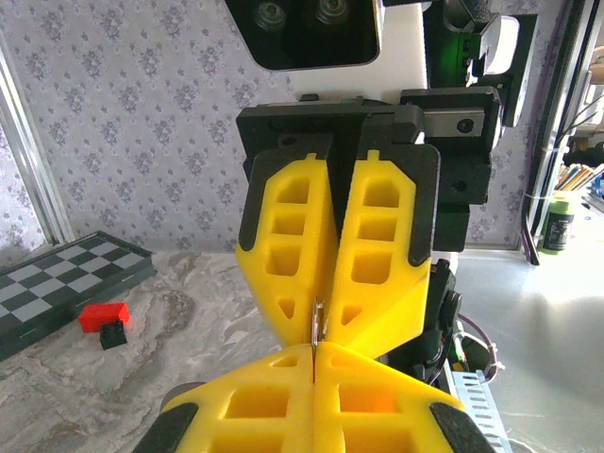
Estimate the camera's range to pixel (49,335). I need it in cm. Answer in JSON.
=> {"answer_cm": 54.4}
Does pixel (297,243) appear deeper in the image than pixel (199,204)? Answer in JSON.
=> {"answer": false}
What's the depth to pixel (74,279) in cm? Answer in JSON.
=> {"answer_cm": 60.4}
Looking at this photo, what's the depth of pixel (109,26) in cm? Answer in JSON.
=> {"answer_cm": 66.5}
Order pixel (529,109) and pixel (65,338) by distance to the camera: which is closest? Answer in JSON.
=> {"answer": "pixel (65,338)"}
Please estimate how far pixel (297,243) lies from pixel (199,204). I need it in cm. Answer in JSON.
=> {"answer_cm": 73.3}
